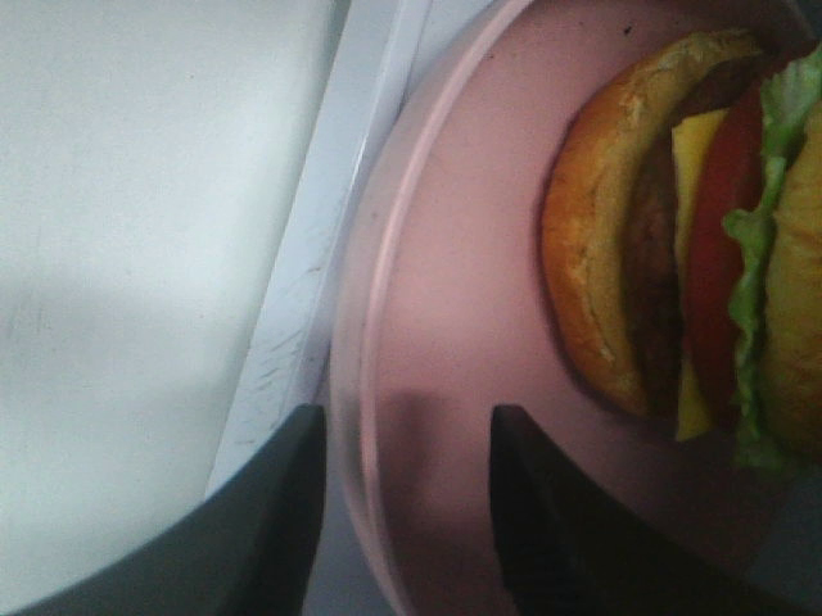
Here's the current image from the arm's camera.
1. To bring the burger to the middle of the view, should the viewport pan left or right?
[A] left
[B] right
B
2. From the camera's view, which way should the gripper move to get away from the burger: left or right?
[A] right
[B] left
B
